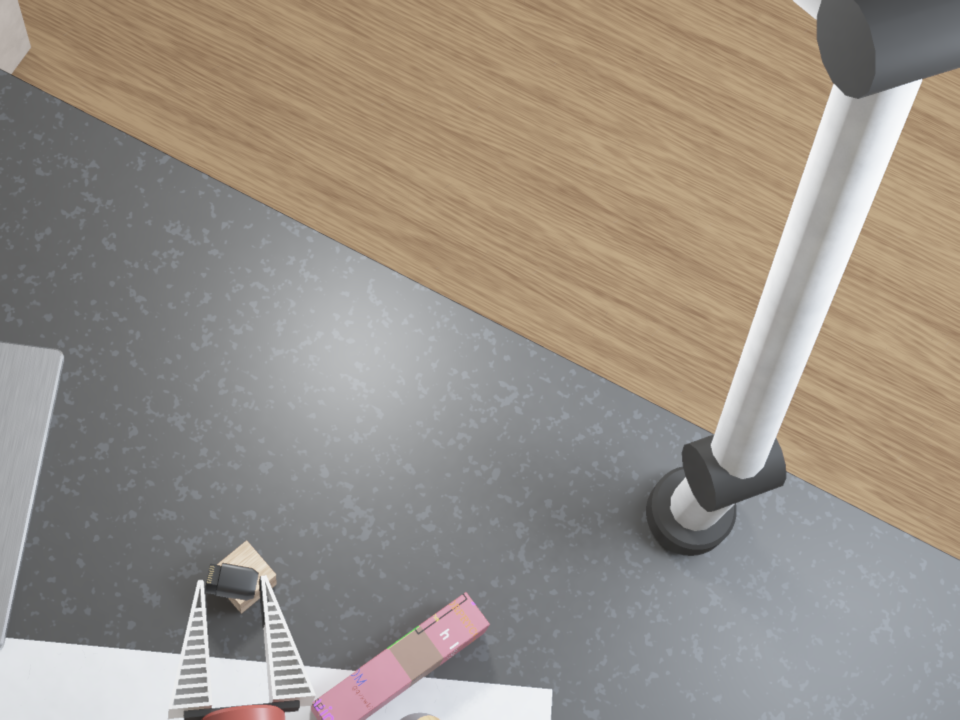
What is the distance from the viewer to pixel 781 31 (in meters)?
2.83

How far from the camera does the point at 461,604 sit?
149.1 centimetres

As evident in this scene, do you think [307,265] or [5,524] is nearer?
[5,524]

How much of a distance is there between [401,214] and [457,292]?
167 mm

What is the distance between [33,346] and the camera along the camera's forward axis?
1567mm

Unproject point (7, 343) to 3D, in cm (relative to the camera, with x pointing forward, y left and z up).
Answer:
(156.4, 47.5, 1.7)

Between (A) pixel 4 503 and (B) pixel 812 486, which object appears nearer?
(A) pixel 4 503

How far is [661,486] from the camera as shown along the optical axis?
61.72 inches

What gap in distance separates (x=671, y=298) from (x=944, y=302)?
1.572 feet

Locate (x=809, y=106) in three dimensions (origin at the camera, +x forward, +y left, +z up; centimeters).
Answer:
(277.8, -58.8, 45.2)

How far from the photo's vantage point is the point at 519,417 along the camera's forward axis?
161.3 centimetres

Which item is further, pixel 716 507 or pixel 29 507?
pixel 29 507

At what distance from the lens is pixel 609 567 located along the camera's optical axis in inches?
61.74

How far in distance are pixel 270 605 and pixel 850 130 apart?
1.988ft

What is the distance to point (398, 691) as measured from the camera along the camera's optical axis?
4.790 ft

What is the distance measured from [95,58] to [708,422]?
3.940ft

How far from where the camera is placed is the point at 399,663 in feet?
4.81
